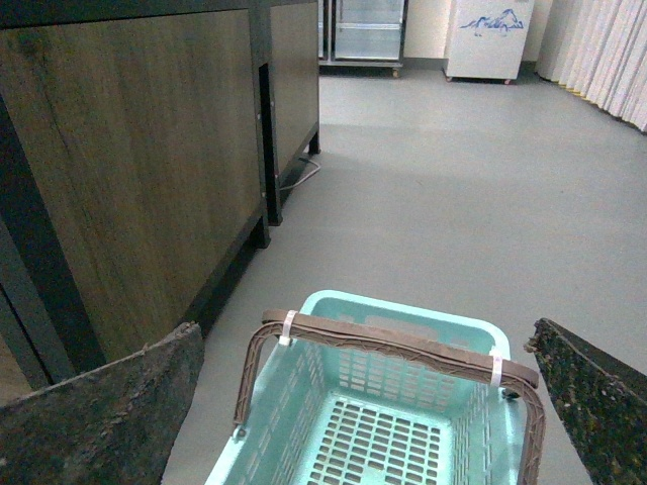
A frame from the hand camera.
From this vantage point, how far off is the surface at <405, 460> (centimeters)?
56.4cm
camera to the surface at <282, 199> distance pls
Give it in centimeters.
122.4cm
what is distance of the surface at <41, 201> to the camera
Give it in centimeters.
36.9cm
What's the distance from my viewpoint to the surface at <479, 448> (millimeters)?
477mm
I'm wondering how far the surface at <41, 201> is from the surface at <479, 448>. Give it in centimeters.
53.8cm
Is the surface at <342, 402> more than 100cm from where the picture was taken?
no
